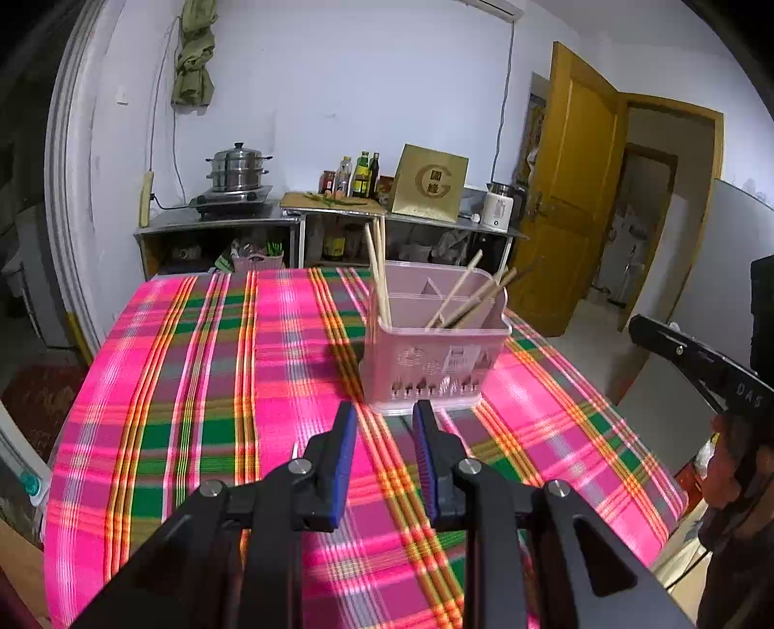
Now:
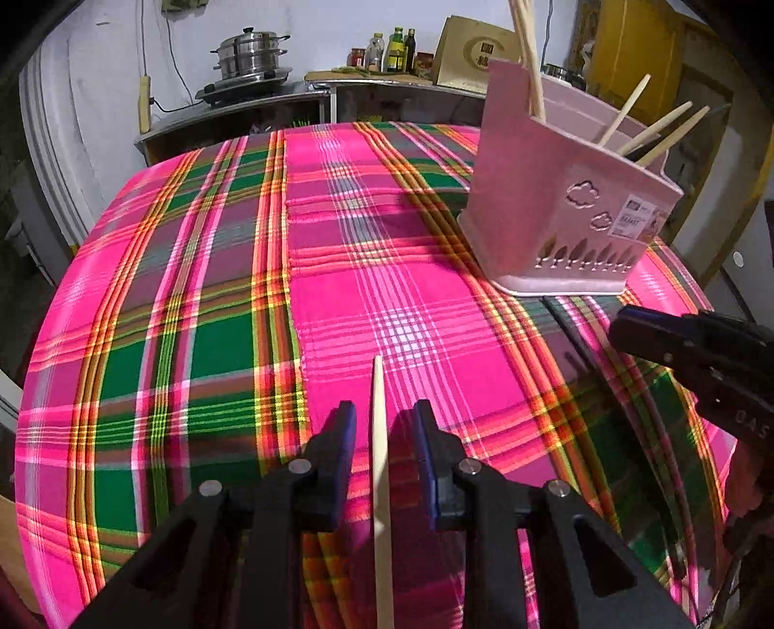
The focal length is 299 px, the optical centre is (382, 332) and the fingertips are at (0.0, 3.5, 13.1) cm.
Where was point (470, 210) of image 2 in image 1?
[364, 360]
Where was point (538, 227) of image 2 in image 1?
[386, 378]
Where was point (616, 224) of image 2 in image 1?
[446, 366]
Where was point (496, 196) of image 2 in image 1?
[371, 356]
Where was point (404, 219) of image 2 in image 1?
[325, 365]
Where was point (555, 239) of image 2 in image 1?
[401, 381]
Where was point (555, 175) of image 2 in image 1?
[388, 352]
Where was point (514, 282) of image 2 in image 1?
[381, 407]
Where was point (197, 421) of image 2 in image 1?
[205, 467]
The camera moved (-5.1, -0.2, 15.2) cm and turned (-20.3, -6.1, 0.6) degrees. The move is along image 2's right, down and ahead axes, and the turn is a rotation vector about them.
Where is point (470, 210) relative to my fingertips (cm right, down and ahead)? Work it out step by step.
In image 1: (364, 360)
Lens distortion: too large to triangulate
Depth by eye ≈ 21.1 cm
Right of the camera ≈ 6.8 cm
Down from the camera ≈ -9.4 cm
From the fingertips = (right, down, depth) - fingertips = (6.8, -9.4, 21.1) - (0.0, 3.5, 13.1) = (6.8, -12.9, 8.0) cm
Between the fingers? no
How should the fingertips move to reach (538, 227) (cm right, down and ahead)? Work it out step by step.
In image 1: (386, 378)
Lens distortion: too large to triangulate
Depth by eye ≈ 14.2 cm
Right of the camera ≈ 8.6 cm
Down from the camera ≈ -5.8 cm
From the fingertips = (right, down, depth) - fingertips = (8.6, -5.8, 14.2) - (0.0, 3.5, 13.1) = (8.6, -9.3, 1.1) cm
Between the fingers? no
